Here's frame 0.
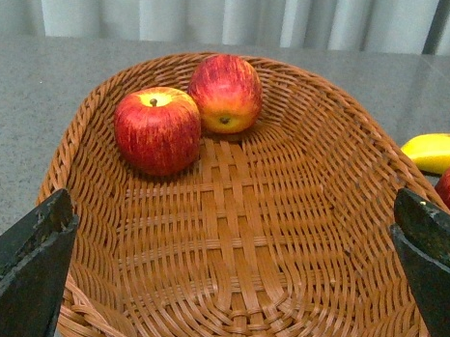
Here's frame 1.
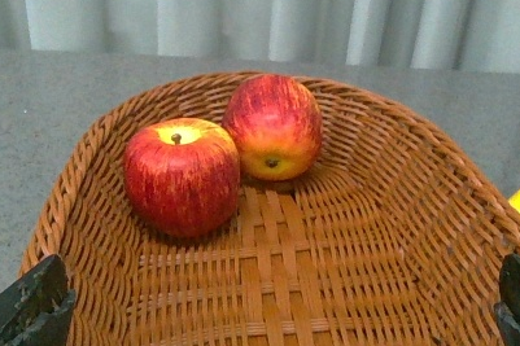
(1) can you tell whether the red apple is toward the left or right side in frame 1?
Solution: left
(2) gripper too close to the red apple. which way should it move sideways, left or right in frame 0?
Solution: right
